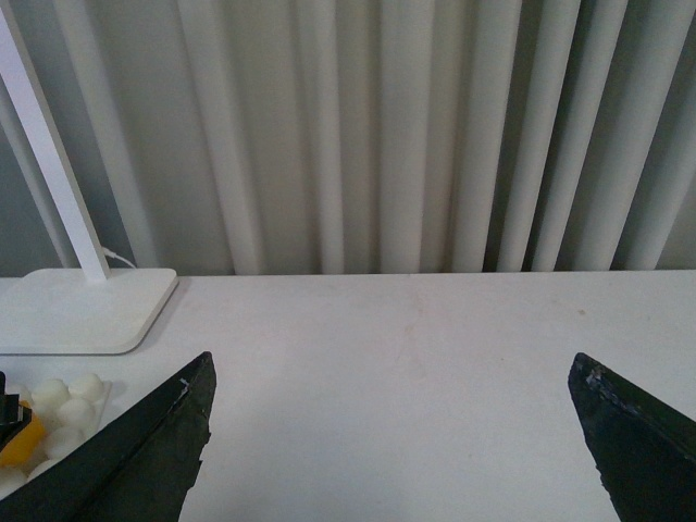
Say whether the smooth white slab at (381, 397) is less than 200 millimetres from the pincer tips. no
